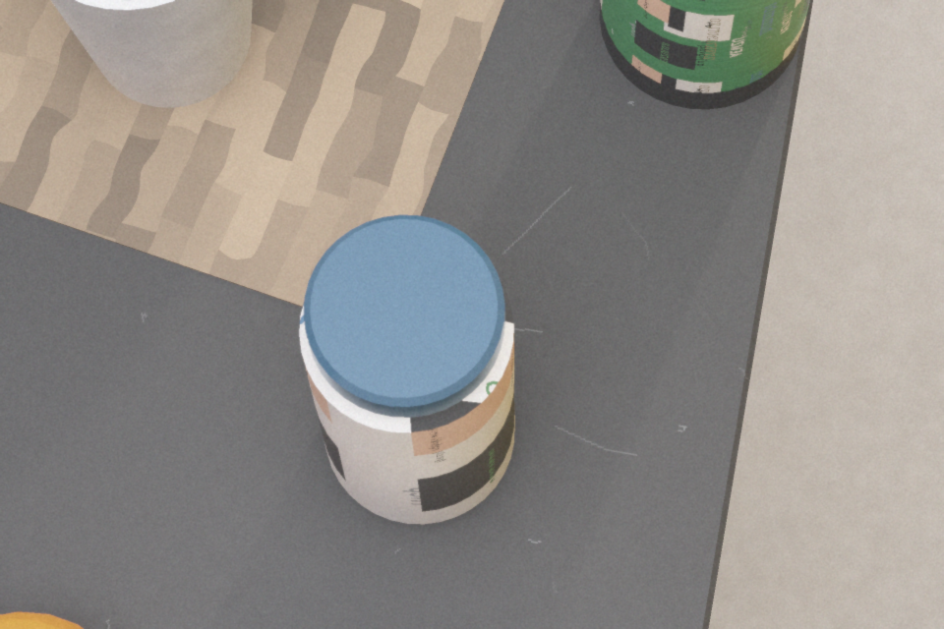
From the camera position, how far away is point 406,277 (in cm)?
79.0

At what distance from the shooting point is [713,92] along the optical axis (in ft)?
3.070

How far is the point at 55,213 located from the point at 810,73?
2.514ft

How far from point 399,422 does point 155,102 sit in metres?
0.200

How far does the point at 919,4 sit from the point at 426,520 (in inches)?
32.41

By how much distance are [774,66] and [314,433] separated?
0.630 ft

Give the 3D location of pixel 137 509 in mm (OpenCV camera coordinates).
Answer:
(-107, 62, 912)

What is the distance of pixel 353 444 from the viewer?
829 millimetres

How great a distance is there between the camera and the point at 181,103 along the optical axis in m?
0.949

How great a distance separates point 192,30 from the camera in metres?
0.880

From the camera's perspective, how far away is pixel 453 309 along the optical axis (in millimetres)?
787

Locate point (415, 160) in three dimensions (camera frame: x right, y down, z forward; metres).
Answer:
(-0.019, -0.051, 0.945)

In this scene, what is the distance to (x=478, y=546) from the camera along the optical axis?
0.906 meters

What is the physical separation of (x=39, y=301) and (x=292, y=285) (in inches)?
3.25

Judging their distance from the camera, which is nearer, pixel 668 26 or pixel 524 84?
pixel 668 26

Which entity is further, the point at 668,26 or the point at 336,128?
the point at 336,128

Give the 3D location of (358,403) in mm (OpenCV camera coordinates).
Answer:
(-31, 25, 789)

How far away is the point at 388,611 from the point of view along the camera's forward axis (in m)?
0.901

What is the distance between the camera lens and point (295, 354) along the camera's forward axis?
3.040 ft

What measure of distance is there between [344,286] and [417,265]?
2.1cm
